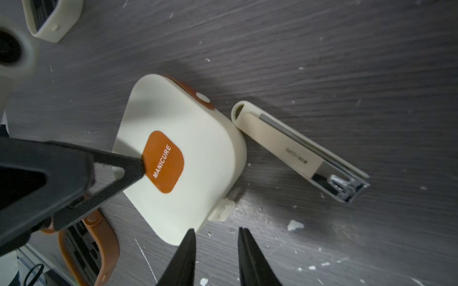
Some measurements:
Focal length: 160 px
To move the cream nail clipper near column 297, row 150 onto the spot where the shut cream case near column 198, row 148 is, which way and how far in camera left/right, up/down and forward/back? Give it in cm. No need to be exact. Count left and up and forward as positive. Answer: [+6, +0, +1]
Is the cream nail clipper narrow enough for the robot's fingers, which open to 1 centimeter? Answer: No
